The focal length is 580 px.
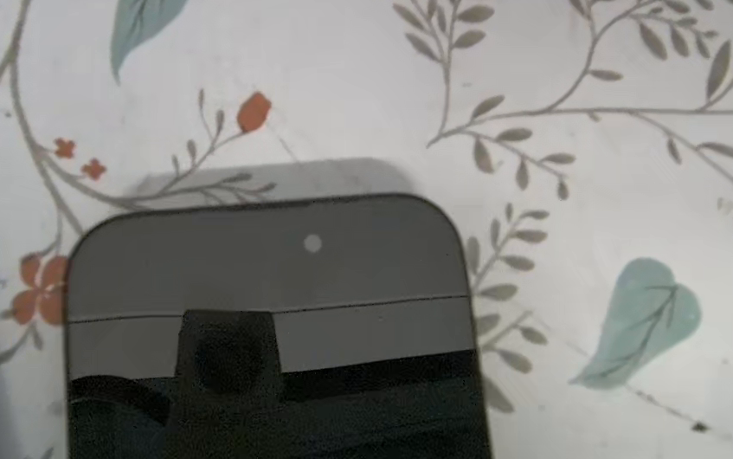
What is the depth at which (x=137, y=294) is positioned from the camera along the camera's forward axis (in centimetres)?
9.3

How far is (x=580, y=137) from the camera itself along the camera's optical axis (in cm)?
13.2

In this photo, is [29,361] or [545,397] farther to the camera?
[545,397]

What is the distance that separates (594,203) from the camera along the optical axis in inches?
5.09

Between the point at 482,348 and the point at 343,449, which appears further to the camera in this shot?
the point at 482,348

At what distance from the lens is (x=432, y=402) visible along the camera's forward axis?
0.330 feet

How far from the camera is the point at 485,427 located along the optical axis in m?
0.102

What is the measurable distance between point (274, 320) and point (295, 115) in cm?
4.2

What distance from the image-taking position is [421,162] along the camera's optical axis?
0.122 m

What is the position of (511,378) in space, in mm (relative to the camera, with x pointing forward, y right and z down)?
(116, 27, 27)

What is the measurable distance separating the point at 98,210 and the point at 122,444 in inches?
1.61

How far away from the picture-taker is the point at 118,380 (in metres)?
0.090

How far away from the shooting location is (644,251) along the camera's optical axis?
13.0cm

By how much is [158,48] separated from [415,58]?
53 millimetres

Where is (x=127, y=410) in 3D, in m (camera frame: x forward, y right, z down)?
(0.089, -0.039, 0.028)

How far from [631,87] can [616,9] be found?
17 millimetres

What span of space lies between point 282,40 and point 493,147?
0.159 ft

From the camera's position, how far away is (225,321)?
3.76 inches

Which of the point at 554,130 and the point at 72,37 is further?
the point at 554,130

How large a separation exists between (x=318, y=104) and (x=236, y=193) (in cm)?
2.4

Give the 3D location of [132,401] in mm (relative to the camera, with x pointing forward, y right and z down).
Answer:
(90, -38, 26)
